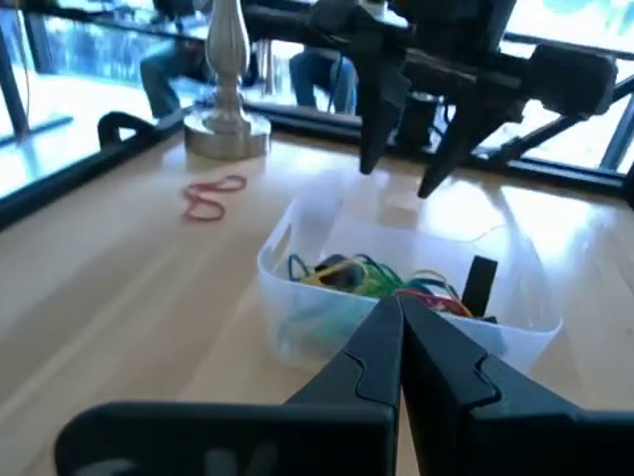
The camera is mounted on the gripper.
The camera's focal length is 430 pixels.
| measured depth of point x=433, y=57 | 25.5 cm |
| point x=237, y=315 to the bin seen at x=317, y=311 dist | 10.4 cm |
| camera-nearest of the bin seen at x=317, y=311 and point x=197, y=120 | The bin seen at x=317, y=311 |
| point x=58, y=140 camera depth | 223.9 cm |
